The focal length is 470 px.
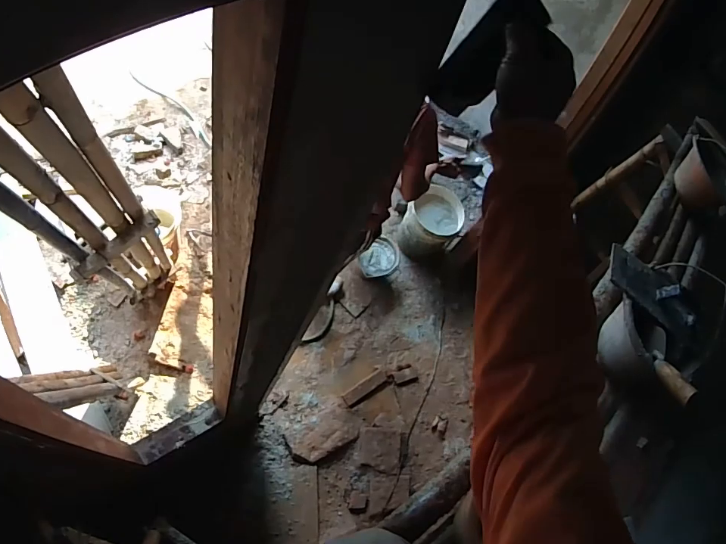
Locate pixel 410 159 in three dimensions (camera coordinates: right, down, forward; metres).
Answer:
(0.160, -0.350, 1.444)

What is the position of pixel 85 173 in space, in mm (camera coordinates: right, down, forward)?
(-540, -200, 786)

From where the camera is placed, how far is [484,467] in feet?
0.984

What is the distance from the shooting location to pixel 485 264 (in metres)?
0.355

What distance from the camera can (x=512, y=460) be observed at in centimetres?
27.7

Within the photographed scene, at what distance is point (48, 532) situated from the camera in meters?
0.536

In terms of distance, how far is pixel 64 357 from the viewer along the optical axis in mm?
1903

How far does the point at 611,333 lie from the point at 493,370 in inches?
26.61

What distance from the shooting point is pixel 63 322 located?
1.975 meters

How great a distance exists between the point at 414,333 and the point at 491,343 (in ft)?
7.385

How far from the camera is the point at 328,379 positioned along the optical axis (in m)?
2.289

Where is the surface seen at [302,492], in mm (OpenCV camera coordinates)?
(-234, 1043, 2029)

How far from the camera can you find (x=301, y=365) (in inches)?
90.34

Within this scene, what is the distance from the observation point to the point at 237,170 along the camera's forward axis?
391 millimetres
